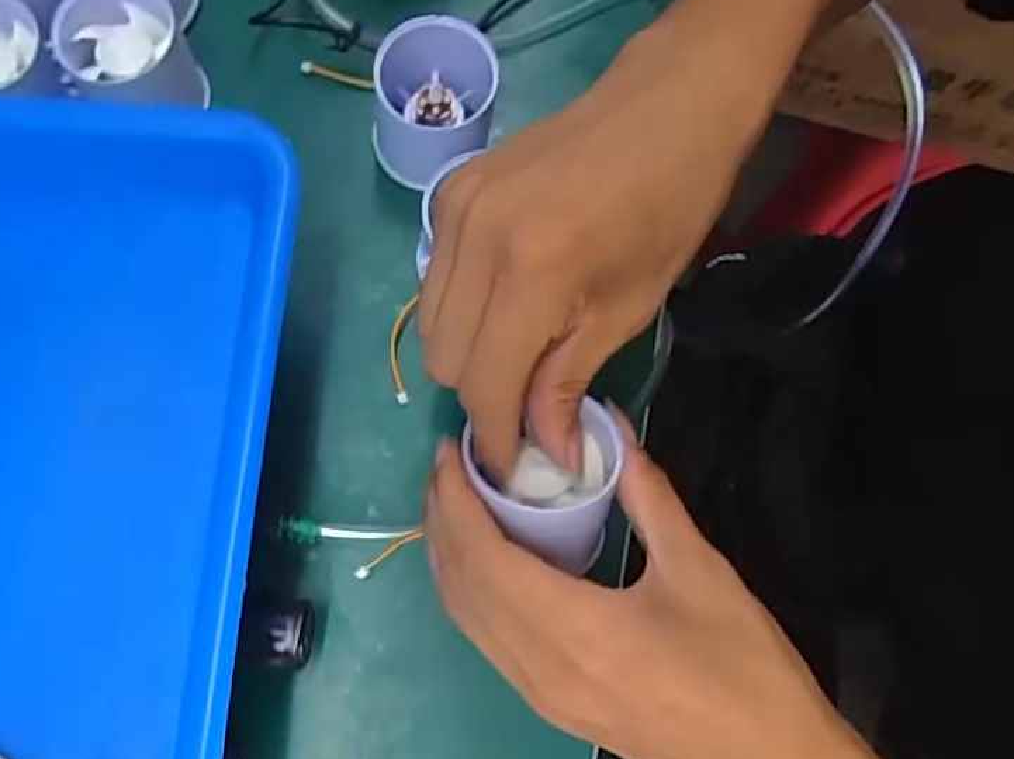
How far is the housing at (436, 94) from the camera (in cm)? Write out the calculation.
Edge pixels: (422, 16), (422, 193)
Real size ≈ 7.8 cm
Size in pixels = 193 − 16 = 177 px
Focal length ≈ 800 px
Depth = focal length × real size / size in pixels = 800 × 7.8 / 177 = 35.3 cm
